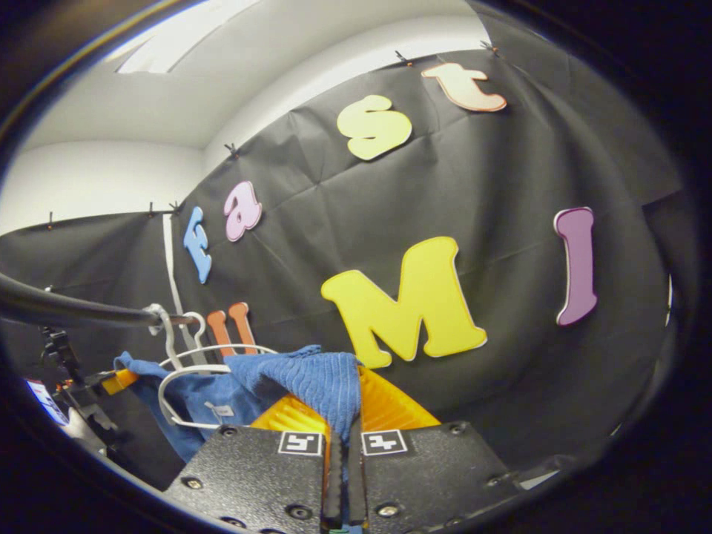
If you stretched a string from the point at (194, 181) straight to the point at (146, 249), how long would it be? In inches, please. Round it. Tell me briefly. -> roughly 40 in
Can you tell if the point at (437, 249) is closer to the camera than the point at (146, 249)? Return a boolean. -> True
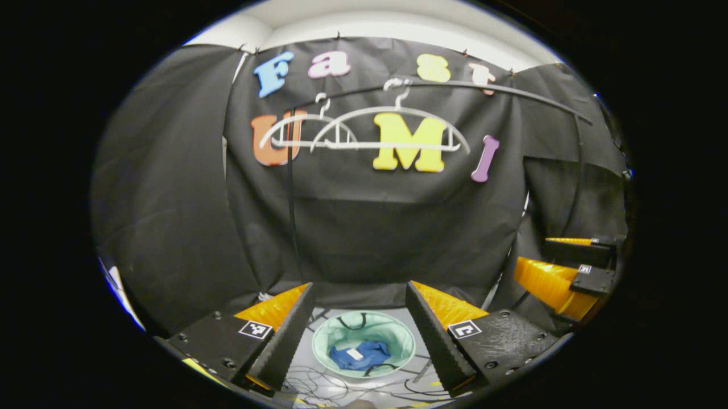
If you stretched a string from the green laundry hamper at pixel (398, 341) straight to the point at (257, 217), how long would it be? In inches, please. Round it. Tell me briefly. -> roughly 35 in
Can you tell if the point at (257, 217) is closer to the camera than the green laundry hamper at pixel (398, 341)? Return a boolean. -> False
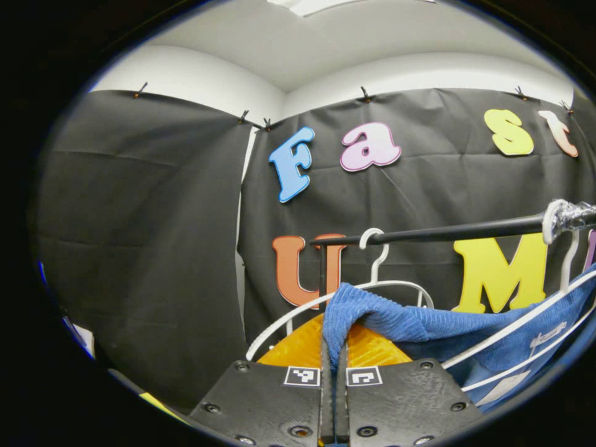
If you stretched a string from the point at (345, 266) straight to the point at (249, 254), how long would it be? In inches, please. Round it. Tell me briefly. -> roughly 15 in
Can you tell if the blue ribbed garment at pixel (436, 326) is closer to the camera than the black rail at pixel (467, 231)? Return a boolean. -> True
